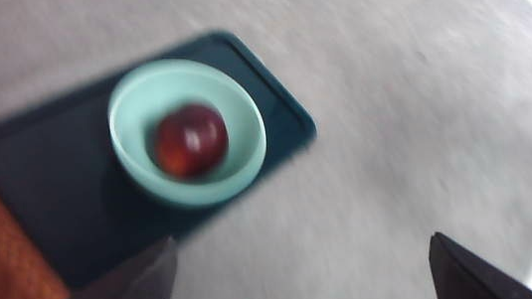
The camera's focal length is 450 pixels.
> sideways offset the dark tray at pixel [49, 161] vs gripper
No need to be exact.
Left by 20 cm.
> the teal bowl at pixel [161, 84] less than 20 cm from the end effector fingertips
Yes or no?
No.
> Please tell me the depth of the dark tray at pixel [49, 161] as seen from the camera. No need to be exact.
36 cm.
